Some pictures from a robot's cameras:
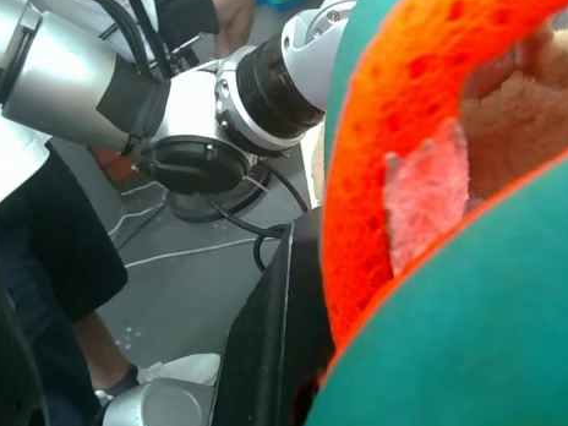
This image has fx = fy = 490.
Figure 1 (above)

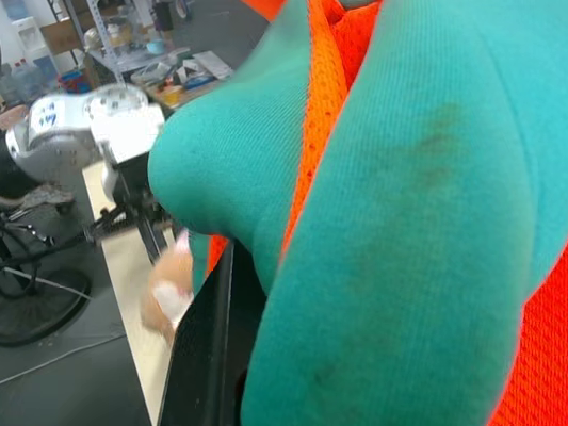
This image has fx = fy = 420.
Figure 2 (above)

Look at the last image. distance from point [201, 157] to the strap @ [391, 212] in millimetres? 35 mm
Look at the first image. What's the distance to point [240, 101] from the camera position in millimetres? 286 mm
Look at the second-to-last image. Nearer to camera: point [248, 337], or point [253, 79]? point [248, 337]
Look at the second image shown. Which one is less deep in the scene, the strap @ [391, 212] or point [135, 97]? the strap @ [391, 212]
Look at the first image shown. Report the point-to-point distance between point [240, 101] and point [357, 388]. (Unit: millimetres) 248 mm
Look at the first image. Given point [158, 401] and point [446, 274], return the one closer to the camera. point [446, 274]
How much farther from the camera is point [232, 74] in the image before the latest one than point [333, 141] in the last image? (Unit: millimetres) 230 mm
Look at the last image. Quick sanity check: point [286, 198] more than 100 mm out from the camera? no
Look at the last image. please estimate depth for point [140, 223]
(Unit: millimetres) 316 mm
